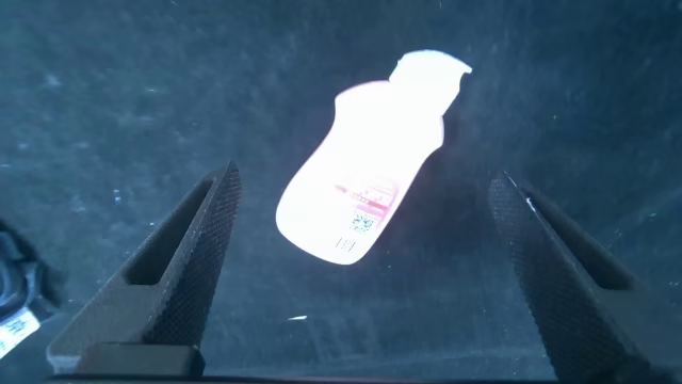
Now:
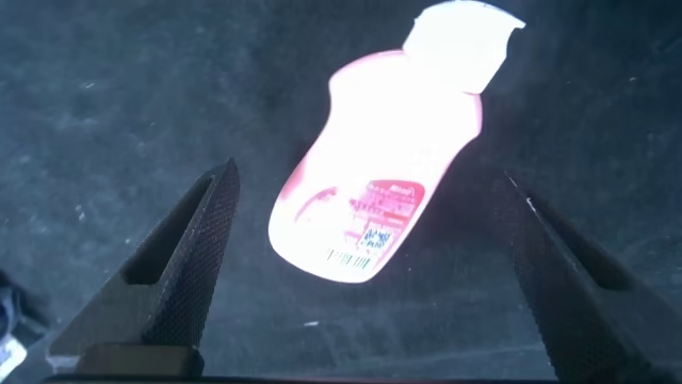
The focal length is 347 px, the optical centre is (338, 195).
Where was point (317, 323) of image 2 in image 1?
[305, 317]
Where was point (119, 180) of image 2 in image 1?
[157, 169]
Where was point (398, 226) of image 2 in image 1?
[379, 215]
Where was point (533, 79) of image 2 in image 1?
[486, 111]
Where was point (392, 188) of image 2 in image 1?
[376, 181]
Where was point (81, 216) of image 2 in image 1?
[117, 198]
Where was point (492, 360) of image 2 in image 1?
[461, 365]
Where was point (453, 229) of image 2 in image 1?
[426, 231]
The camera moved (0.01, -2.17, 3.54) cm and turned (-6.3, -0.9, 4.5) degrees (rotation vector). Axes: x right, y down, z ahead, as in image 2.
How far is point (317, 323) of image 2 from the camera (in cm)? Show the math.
Match in image 1: (305, 317)
Lens distortion: small
Without the rotation = (305, 317) rotated by (6.3, 0.9, -4.5) degrees = (319, 277)
Shift in y = 277 - 323 = -46 px
Pixels from centre = 277 - 195 = 82 px
Depth = (focal length * move down - pixels from centre * move ahead) / shift = (347 * (-2.17) - 82 * 3.54) / (-46) = (-752.99 - 290.28) / (-46) = -1043.27 / (-46) = 22.7 cm
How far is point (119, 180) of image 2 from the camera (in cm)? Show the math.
Match in image 1: (157, 169)
Lens distortion: small
Without the rotation = (157, 169) rotated by (6.3, 0.9, -4.5) degrees = (159, 145)
Shift in x = 159 - 119 = 40 px
Pixels from centre = 159 - 338 = -179 px
Depth = (focal length * move right - pixels from centre * move ahead) / shift = (347 * 0.01 - (-179) * 3.54) / 40 = (3.47 - (-633.66)) / 40 = 637.13 / 40 = 15.9 cm
